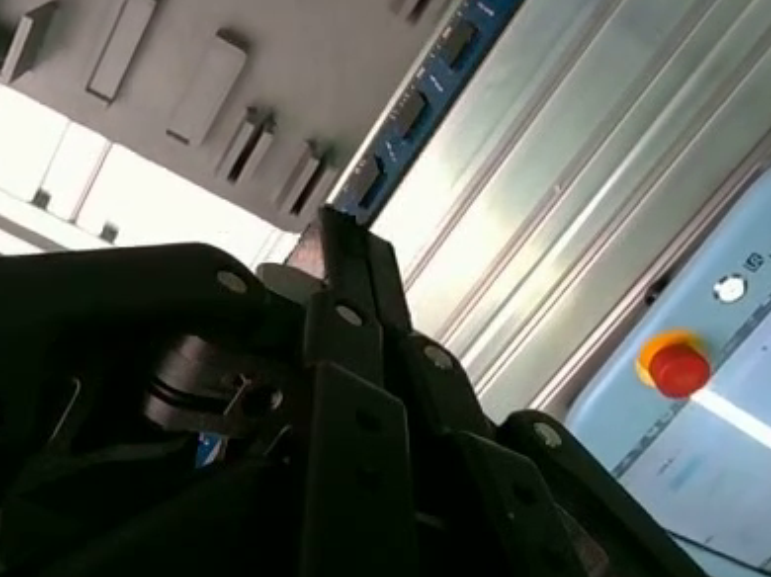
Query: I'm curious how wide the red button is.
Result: The real-world width of the red button is close to 2.8 cm.
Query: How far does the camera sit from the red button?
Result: In camera coordinates, the red button has a depth of 41.4 cm.
